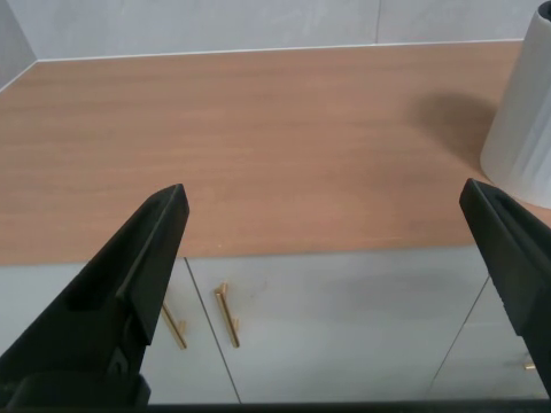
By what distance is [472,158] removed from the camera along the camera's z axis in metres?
0.503

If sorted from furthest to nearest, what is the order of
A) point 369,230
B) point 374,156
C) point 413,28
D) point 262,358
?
1. point 413,28
2. point 262,358
3. point 374,156
4. point 369,230

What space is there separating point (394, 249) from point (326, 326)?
0.674ft

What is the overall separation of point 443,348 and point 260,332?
335mm

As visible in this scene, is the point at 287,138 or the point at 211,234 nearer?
the point at 211,234

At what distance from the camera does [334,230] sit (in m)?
0.422

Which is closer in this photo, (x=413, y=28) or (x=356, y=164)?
(x=356, y=164)

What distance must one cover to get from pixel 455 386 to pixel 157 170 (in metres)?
0.785

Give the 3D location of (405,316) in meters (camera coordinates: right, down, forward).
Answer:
(0.191, 0.161, 0.533)

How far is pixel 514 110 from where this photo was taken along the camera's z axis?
39.1 centimetres

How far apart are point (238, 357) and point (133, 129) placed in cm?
41.5

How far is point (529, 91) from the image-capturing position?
36.7 cm

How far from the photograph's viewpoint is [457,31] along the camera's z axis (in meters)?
0.802

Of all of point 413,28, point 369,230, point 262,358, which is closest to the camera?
point 369,230

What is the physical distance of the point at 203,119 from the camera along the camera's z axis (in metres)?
0.619

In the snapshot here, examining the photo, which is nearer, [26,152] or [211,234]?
[211,234]

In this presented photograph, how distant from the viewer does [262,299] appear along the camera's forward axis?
1.593 feet

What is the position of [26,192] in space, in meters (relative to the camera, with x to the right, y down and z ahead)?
(-0.329, -0.019, 0.508)

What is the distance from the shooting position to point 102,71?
790 mm

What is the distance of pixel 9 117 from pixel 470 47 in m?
0.924

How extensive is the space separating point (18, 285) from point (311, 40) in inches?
27.73

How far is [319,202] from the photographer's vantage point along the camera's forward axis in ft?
1.497

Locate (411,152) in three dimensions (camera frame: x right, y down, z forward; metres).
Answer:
(0.194, -0.078, 0.523)
